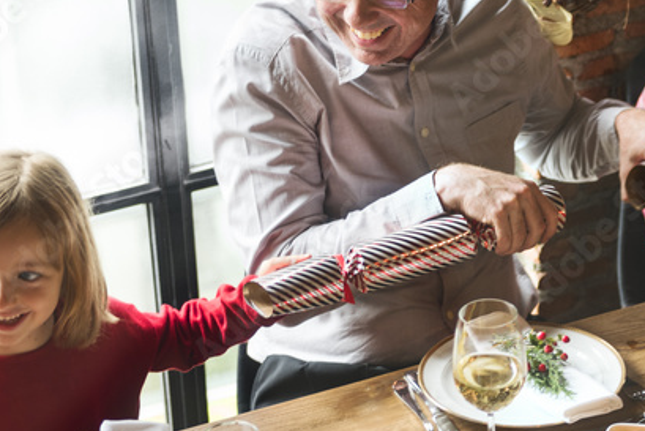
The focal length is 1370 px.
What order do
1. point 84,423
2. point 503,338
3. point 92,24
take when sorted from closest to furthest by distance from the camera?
point 503,338 < point 84,423 < point 92,24

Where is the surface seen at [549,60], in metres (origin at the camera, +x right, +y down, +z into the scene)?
(0.45, -0.30, 2.69)

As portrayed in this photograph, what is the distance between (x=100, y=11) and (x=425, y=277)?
3.08 ft

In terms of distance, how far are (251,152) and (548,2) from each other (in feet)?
3.14

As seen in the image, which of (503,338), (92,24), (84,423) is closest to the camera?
(503,338)

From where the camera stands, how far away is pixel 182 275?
3.13 meters

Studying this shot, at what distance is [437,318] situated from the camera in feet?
8.24

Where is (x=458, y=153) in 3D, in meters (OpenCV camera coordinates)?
(0.26, -0.12, 2.60)

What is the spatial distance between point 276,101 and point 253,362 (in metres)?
0.53

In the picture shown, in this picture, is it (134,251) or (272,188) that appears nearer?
(272,188)

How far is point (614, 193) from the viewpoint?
11.3 ft

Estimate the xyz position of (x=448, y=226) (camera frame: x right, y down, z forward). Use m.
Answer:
(0.19, 0.02, 2.09)

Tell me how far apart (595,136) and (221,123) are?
2.40ft

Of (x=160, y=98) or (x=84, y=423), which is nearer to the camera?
(x=84, y=423)

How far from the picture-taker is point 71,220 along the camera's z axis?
2.13m

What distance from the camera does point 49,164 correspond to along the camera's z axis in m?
2.14

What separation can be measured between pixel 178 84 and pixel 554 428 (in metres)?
1.34

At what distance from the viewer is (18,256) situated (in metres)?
2.06

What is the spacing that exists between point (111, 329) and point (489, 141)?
84cm

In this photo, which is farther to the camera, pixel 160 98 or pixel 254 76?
pixel 160 98

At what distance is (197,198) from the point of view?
3.11 m

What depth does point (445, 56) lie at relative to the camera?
8.38ft

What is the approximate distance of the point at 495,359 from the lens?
1.76m
